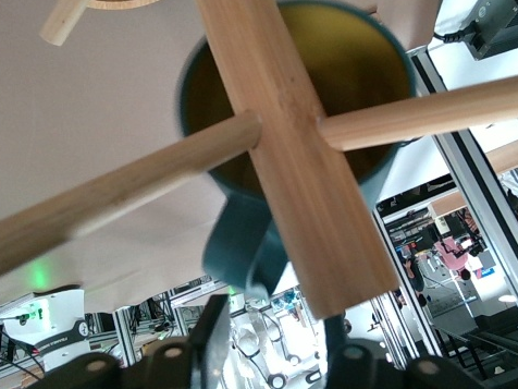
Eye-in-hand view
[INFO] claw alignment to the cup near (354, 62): right: 0.030m and up: 0.104m
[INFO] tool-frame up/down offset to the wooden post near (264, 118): up: 0.082m
